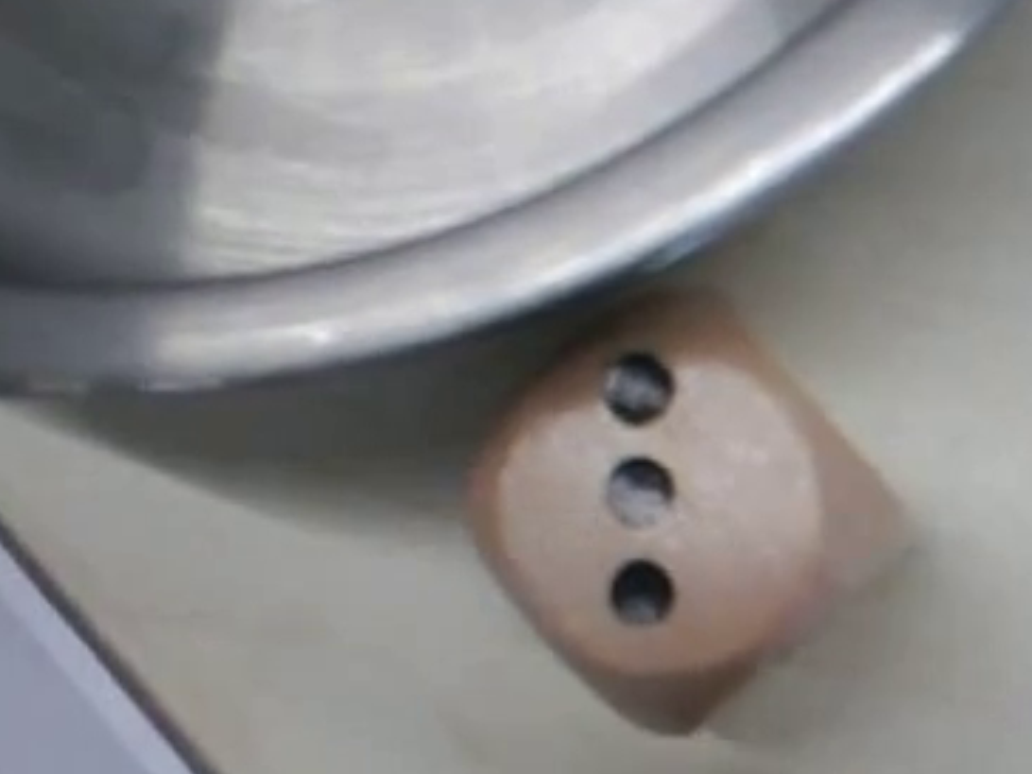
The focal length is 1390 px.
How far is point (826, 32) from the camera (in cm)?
9.3
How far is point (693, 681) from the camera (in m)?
0.110
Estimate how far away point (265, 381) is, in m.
0.099
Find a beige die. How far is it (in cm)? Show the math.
Position in the image: (684, 537)
Endpoints: (550, 370), (790, 649)
Size in pixels = √((790 - 550)² + (649 - 370)²) = 368 px
Actual size ≈ 2.9 cm
Distance from the camera = focal length · actual size / size in pixels = 1390 · 2.9 / 368 = 11.0 cm
